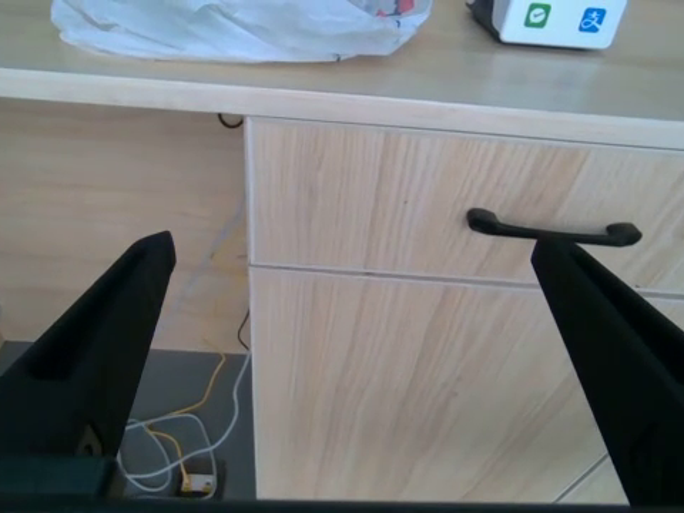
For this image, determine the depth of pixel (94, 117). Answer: about 83.5 cm
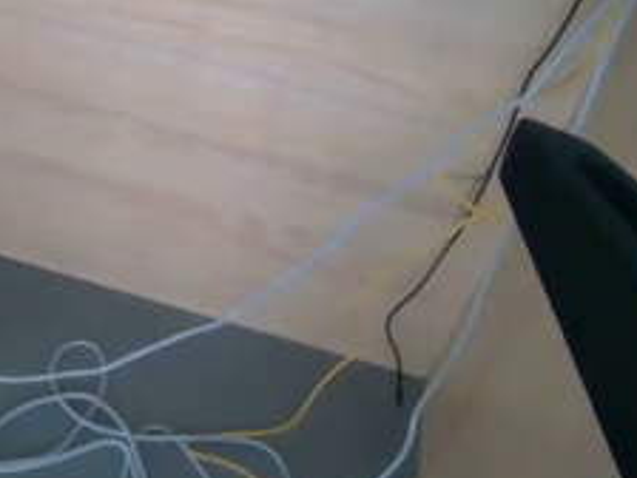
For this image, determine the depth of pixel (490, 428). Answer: about 110.7 cm
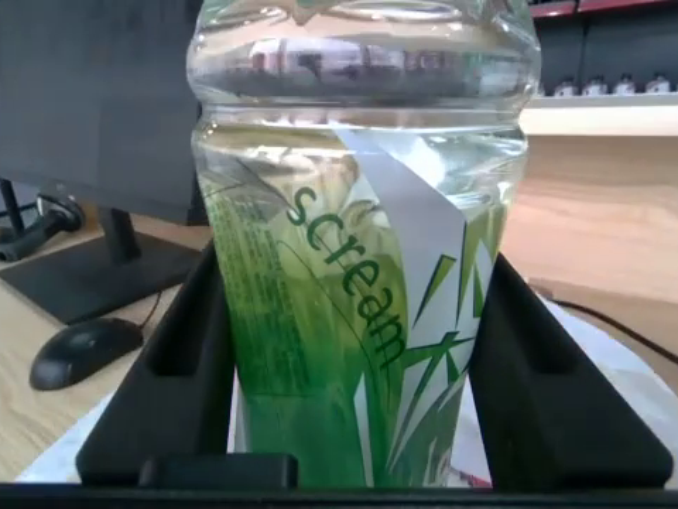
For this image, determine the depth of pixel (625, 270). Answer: about 43.9 cm
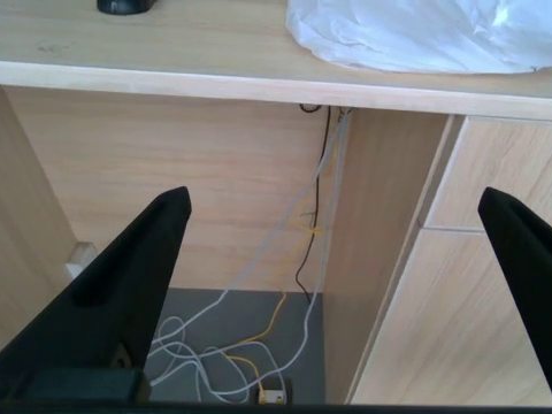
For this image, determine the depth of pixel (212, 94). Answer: about 29.4 cm
